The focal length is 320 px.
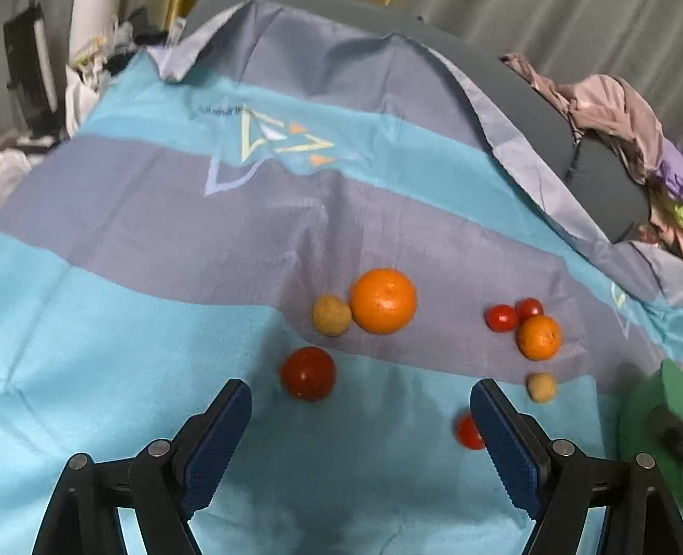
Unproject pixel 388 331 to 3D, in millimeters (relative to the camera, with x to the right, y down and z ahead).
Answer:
(33, 38, 218)

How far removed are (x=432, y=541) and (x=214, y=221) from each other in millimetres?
282

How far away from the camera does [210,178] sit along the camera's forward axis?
0.918ft

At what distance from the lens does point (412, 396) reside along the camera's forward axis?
0.678ft

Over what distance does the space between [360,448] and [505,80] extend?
0.603 metres

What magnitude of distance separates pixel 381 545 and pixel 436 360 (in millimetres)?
142

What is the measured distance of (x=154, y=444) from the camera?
0.223 ft

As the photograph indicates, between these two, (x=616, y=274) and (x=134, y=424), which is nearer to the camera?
(x=134, y=424)

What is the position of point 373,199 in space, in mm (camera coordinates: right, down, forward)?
(30, -74, 297)

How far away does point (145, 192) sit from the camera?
0.246 m

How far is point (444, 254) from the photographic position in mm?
298

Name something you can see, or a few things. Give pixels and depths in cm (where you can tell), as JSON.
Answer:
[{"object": "small red tomato", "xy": [469, 433]}, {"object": "striped cloth", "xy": [106, 303], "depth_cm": 17.5}, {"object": "big orange", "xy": [384, 301], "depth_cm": 20.7}, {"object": "large red tomato", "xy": [309, 373], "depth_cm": 17.2}, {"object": "smaller orange", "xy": [538, 337], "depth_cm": 24.0}, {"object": "small tan fruit", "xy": [332, 315], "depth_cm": 20.6}]

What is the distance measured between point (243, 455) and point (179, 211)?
0.200 m

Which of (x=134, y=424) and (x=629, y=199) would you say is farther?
(x=629, y=199)

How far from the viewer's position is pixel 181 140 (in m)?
0.303

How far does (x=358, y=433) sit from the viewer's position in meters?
0.179

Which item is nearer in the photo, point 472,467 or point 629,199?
point 472,467

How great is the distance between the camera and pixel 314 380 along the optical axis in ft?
0.563
